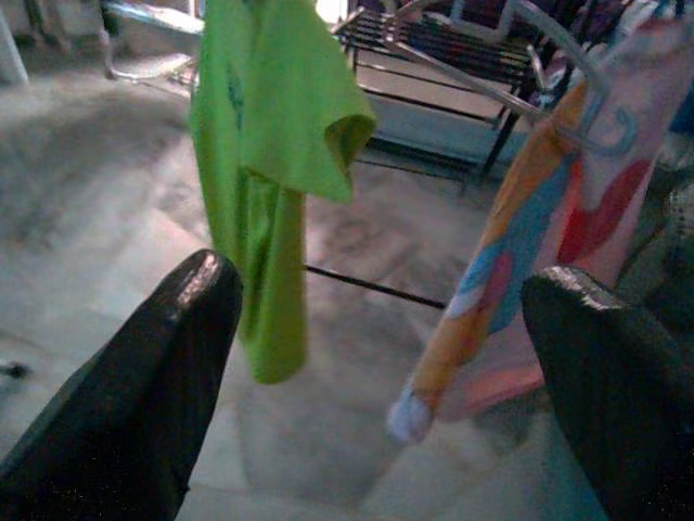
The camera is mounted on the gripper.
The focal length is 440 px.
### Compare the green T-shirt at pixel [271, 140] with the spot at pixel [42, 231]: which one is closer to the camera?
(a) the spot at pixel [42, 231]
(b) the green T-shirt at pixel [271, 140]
(b) the green T-shirt at pixel [271, 140]

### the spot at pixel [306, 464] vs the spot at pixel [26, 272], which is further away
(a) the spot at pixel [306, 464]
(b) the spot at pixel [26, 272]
(b) the spot at pixel [26, 272]

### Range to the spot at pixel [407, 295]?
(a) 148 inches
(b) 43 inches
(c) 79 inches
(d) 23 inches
(b) 43 inches

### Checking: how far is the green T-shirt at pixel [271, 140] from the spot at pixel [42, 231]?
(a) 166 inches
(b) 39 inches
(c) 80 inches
(b) 39 inches

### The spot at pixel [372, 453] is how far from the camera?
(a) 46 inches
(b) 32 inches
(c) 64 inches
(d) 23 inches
(b) 32 inches

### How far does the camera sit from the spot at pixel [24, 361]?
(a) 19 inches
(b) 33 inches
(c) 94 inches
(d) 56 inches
(b) 33 inches

